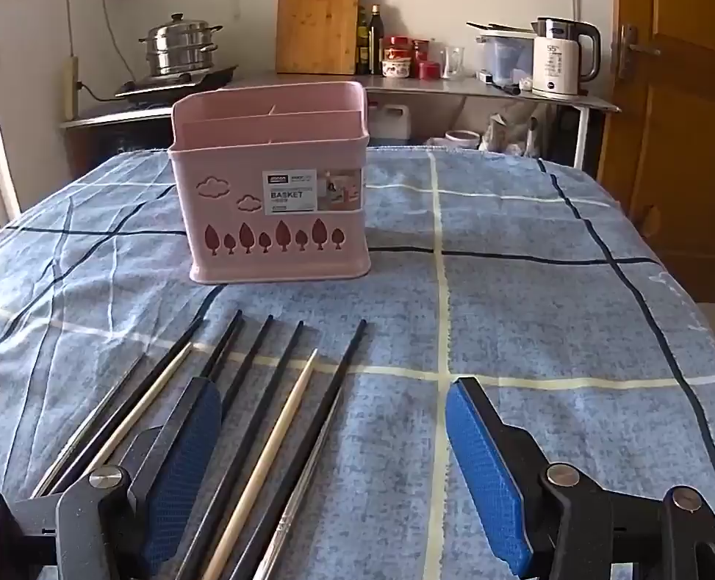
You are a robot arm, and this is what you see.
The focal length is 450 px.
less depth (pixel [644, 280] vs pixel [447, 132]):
Pixel [644, 280]
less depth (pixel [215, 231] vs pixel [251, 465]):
Pixel [251, 465]
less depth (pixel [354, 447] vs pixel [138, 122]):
Pixel [354, 447]
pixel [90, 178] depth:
601 mm
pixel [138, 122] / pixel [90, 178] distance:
978 mm
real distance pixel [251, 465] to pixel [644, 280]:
331 mm
